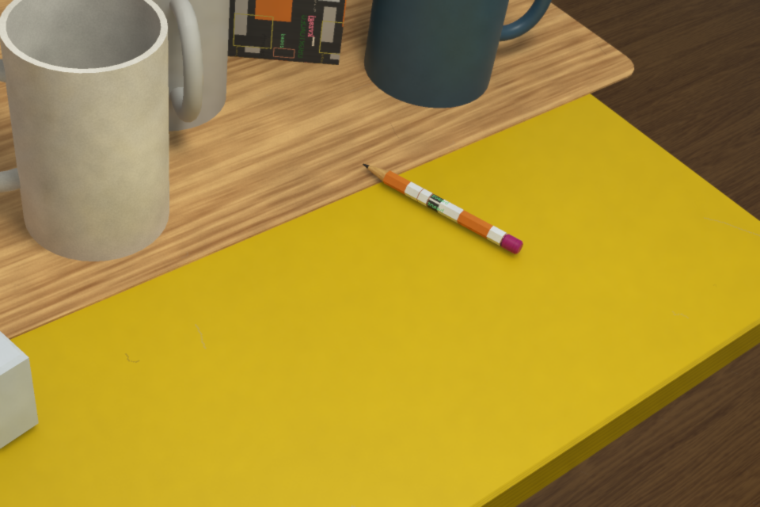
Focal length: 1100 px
The real-world distance between the spot at x=98, y=31 and the pencil at x=448, y=210 is approximately 8 inches.
The pencil at x=448, y=210 is at a depth of 23 inches.
The spot at x=323, y=12 is at a depth of 26 inches.
The distance between the camera and the spot at x=98, y=31 comes out to 21 inches.
